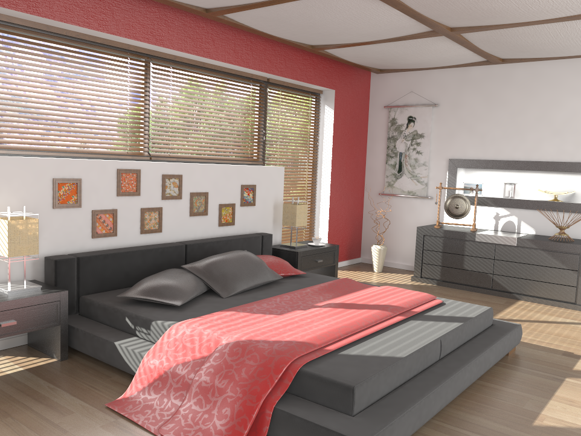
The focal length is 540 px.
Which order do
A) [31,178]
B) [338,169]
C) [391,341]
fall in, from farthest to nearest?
[338,169]
[31,178]
[391,341]

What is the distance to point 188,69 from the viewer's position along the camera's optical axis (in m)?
4.74

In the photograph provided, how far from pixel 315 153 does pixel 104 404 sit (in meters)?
4.19

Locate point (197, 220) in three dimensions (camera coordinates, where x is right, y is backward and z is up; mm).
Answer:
(-787, -4541, -23)

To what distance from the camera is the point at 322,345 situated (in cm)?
264

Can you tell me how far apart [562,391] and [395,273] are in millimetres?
3271

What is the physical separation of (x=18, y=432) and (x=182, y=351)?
2.60 ft

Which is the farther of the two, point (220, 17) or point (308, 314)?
point (220, 17)

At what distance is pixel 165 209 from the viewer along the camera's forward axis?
14.0 feet

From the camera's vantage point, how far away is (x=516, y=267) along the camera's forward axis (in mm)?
5270

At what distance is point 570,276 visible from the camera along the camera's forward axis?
4982 millimetres

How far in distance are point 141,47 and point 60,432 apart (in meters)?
2.97

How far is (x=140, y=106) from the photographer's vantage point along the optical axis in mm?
4300

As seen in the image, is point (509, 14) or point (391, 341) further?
point (509, 14)

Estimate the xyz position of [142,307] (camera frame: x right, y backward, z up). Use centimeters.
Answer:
(-91, -331, -55)

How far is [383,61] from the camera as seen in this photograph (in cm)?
553

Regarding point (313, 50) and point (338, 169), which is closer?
point (313, 50)

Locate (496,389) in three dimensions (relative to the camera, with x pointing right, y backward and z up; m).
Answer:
(1.17, -3.05, -0.98)

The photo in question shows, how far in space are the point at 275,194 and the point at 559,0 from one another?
9.53 ft

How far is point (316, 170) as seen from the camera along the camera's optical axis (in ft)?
20.9

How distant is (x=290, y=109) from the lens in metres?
5.85

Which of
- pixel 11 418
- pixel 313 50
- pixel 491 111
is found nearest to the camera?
pixel 11 418

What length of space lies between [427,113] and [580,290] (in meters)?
2.56
